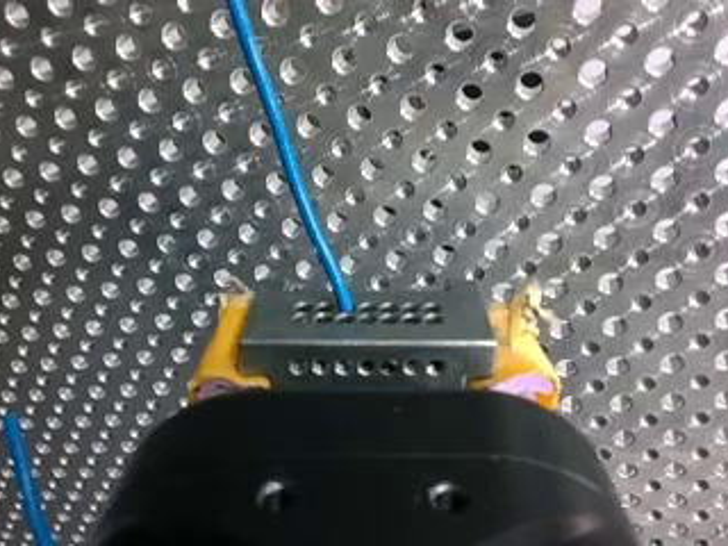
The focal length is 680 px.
In this image, the depth of the grey metal connector @ (x=362, y=326) is roughly 118 millimeters.
Of the point at (x=556, y=346) and the point at (x=290, y=417), nearest the camera position is the point at (x=290, y=417).
Measured in 3D, the distance from the point at (x=644, y=176) to the grey metal connector @ (x=362, y=326) is 160 millimeters.
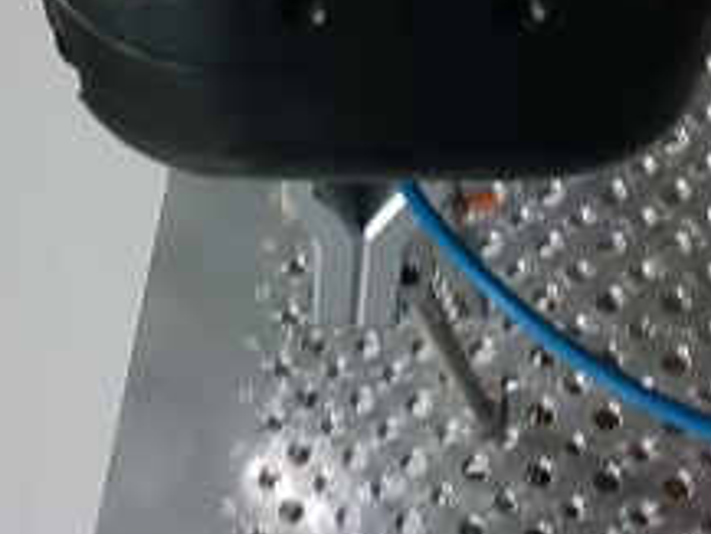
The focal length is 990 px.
In this image, the depth of the point at (x=486, y=332) is roughly 346 millimeters.
Of the point at (x=172, y=250) and the point at (x=516, y=470), nearest the camera position is the point at (x=516, y=470).
Measured in 3D, the distance from the point at (x=378, y=427) to the point at (x=486, y=332) is 49 millimeters.
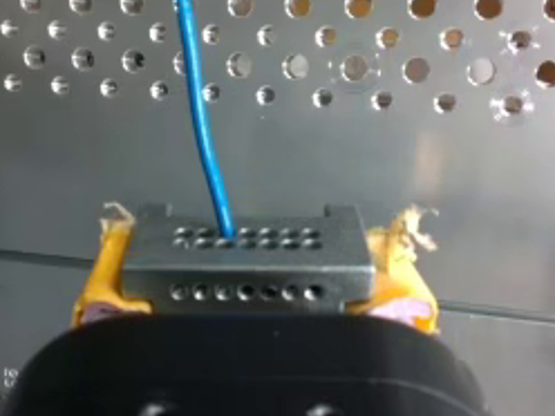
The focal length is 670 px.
In this image, the depth of the grey connector @ (x=247, y=273) is roughly 110 millimeters.
Measured in 3D, the distance from the grey connector @ (x=247, y=273) to the point at (x=233, y=74) is 138 millimeters.
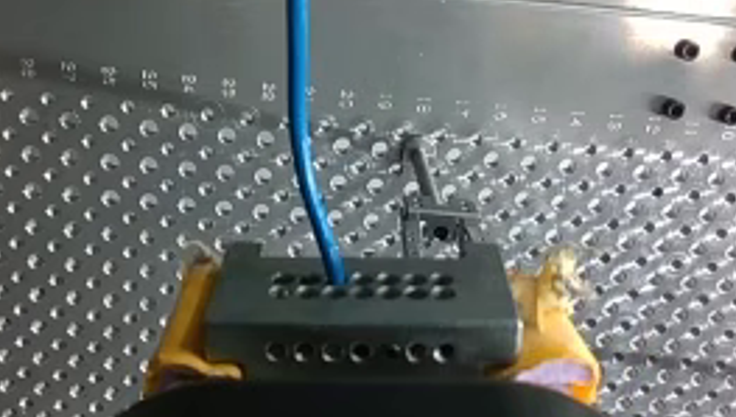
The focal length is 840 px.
In this image, the depth of the point at (x=4, y=144) is roughly 435 millimeters.
Measured in 3D, the distance from the point at (x=541, y=48) to the point at (x=510, y=127) is 42 millimeters.
